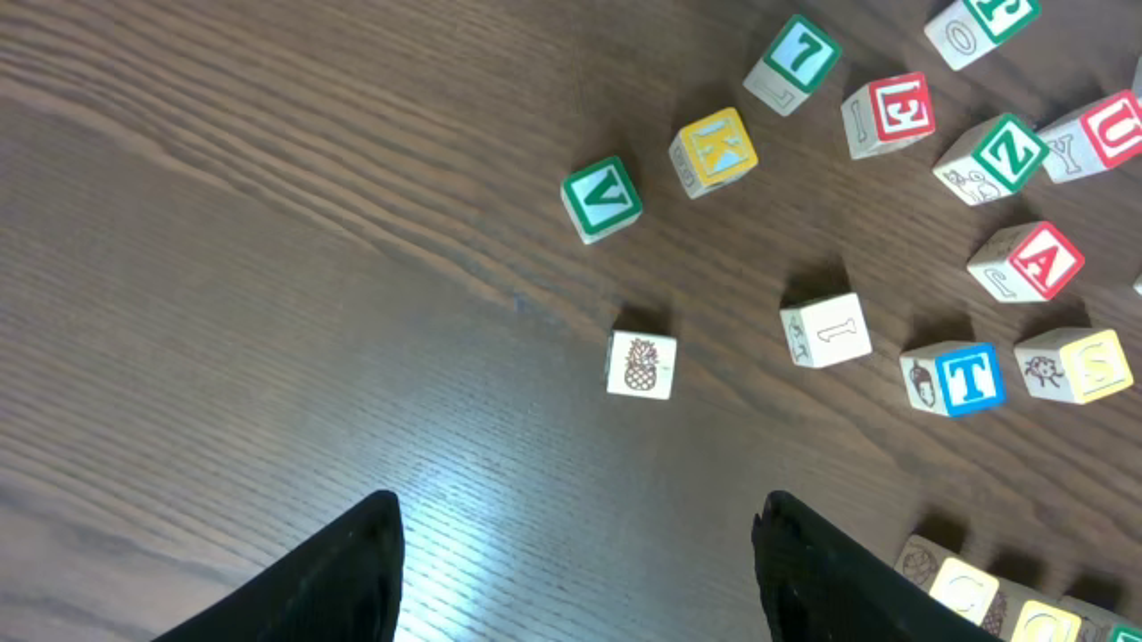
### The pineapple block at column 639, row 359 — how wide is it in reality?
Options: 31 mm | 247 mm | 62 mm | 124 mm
31 mm

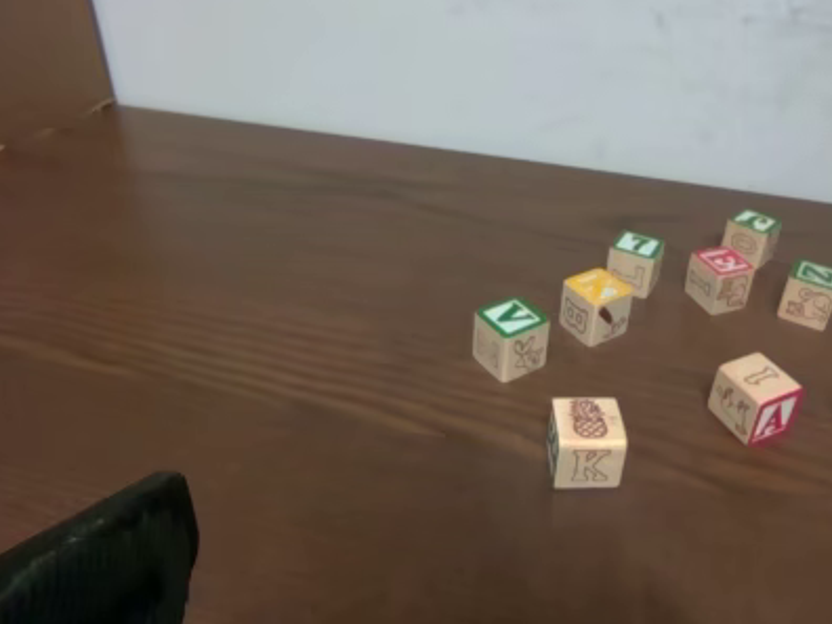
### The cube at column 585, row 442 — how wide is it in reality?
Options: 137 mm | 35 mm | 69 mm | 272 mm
35 mm

